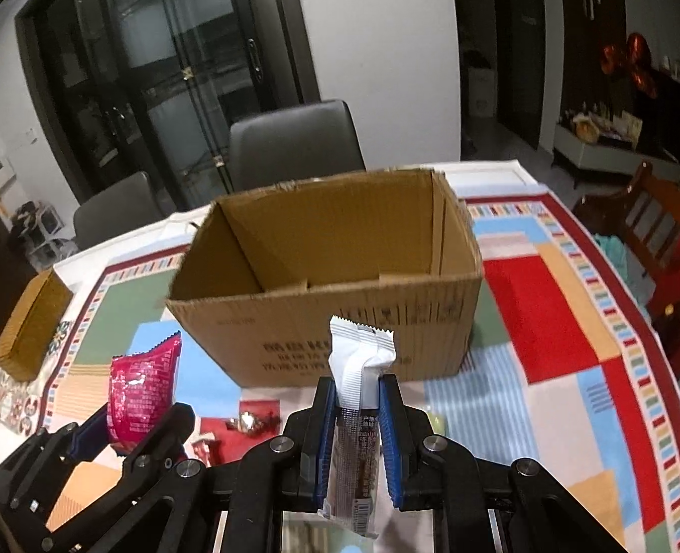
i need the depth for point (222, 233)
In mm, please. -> ~315 millimetres
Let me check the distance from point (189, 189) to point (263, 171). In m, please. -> ~0.97 metres
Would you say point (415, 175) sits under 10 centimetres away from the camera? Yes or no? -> No
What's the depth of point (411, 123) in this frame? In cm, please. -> ~121 centimetres
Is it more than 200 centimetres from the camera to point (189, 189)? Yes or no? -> No
